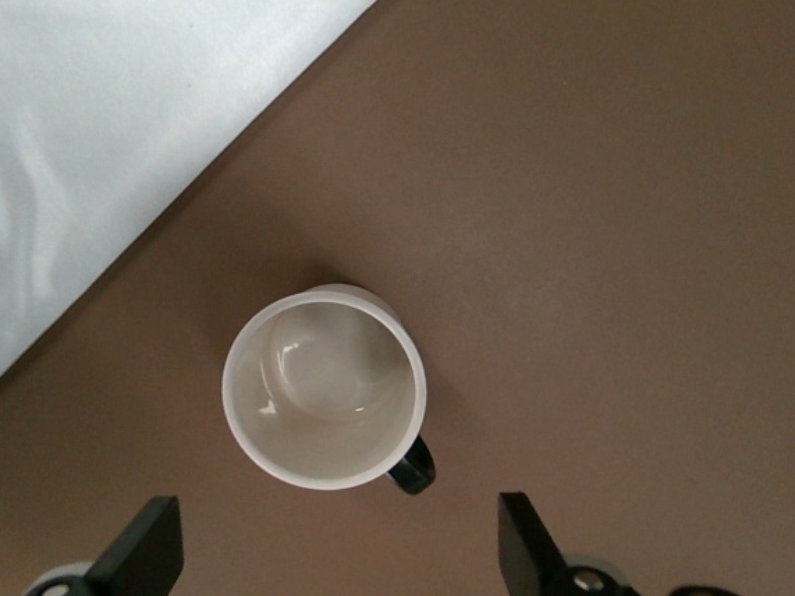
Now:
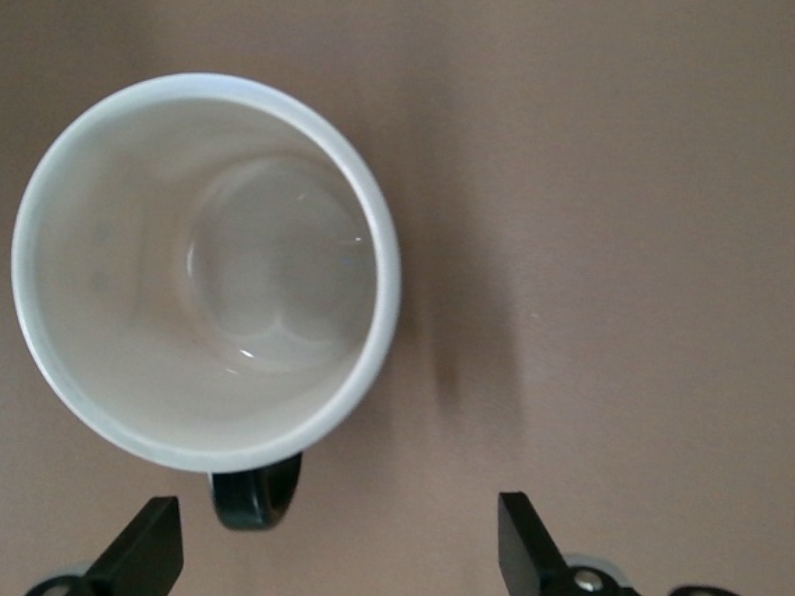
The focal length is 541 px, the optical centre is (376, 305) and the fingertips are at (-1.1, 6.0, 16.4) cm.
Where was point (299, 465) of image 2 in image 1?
[424, 443]
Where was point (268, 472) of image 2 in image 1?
[411, 455]
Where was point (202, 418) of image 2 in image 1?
[366, 451]
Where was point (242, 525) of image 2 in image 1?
[419, 486]
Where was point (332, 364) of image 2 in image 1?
[401, 383]
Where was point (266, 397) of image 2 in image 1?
[385, 422]
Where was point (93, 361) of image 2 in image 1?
[299, 461]
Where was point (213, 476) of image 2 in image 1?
[389, 472]
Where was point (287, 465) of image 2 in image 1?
[416, 447]
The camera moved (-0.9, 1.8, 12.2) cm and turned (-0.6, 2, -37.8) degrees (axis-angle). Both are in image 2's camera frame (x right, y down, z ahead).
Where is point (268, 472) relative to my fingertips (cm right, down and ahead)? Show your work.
Same point in image 1: (411, 455)
Lens distortion: small
Without the rotation = (411, 455) rotated by (0.6, -2, 37.8) degrees = (296, 434)
Parallax in y = 434 - 472 = -38 px
Pixels from centre = 434 - 305 = 129 px
Depth = (focal length * move down - pixels from centre * move ahead) / parallax = (541 * 1.8 - 129 * 12.2) / (-38) = (973.8 - 1573.8) / (-38) = -600 / (-38) = 15.8 cm
Right of the camera = (x - centre x) * depth / focal length = (268 - 376) * 15.8 / 541 = -3.2 cm
Down from the camera = (y - centre y) * depth / focal length = (472 - 305) * 15.8 / 541 = 4.9 cm
From the fingertips = (right, down, depth) - fingertips = (-3.2, 4.9, 15.8) - (-1.1, 6.0, 16.4) = (-2.1, -1.1, -0.6) cm
Would the fingertips close on that exact spot? maybe
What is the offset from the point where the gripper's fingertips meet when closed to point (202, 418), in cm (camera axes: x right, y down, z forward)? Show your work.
Same point in image 1: (366, 451)
Lens distortion: small
Without the rotation = (366, 451) rotated by (0.6, -2, 37.8) degrees = (263, 403)
Parallax in x = 263 - 202 = 61 px
Pixels from centre = 263 - 376 = -113 px
Depth = (focal length * move right - pixels from centre * move ahead) / parallax = (541 * (-0.9) - (-113) * 12.2) / 61 = (-486.9 - (-1378.6)) / 61 = 891.7 / 61 = 14.6 cm
Right of the camera = (x - centre x) * depth / focal length = (202 - 376) * 14.6 / 541 = -4.7 cm
Down from the camera = (y - centre y) * depth / focal length = (418 - 305) * 14.6 / 541 = 3.0 cm
From the fingertips = (right, down, depth) - fingertips = (-4.7, 3.0, 14.6) - (-1.1, 6.0, 16.4) = (-3.6, -3.0, -1.8) cm
Would the fingertips close on that exact spot? no
